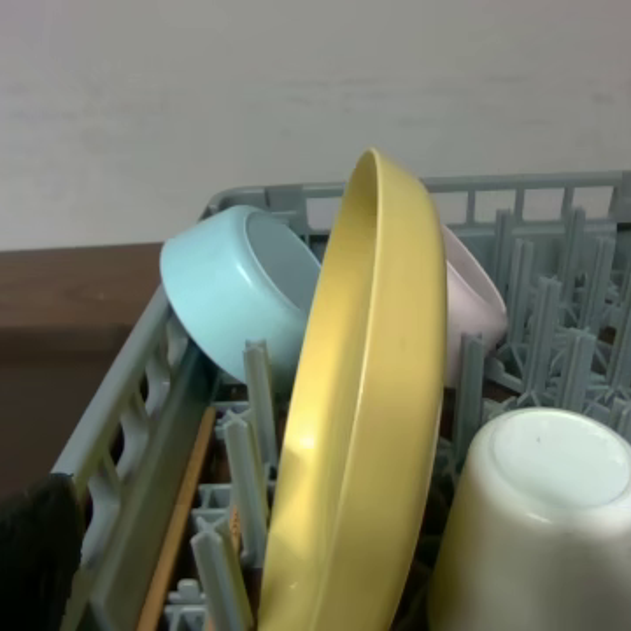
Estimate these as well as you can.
How far am I from the plate at pixel (365, 405), measured at the fingertips?
A. 0.8 inches B. 1.4 inches C. 2.3 inches D. 3.7 inches
A. 0.8 inches
